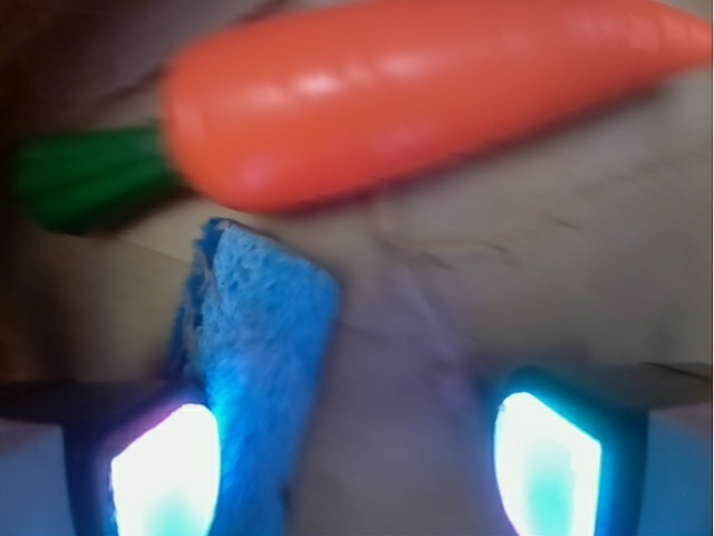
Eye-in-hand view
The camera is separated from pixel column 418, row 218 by 3.0 in.
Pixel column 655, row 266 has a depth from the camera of 2.9 in.
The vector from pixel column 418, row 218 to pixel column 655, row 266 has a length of 2.1 in.
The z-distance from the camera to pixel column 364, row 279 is 3.1 in.
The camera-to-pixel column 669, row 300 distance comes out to 3.0 in.
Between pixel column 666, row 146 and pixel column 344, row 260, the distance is 2.9 in.
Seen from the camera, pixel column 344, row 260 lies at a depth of 3.1 in.
